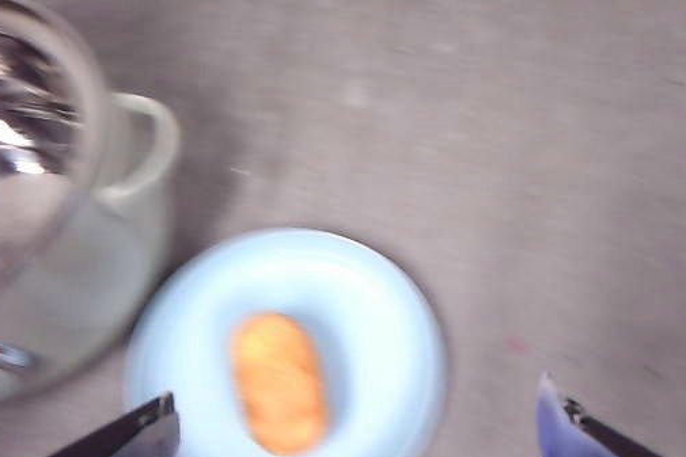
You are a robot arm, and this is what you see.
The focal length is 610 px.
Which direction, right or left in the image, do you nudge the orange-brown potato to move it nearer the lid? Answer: left
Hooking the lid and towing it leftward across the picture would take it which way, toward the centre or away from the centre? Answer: away from the centre
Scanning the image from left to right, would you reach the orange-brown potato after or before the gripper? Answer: before
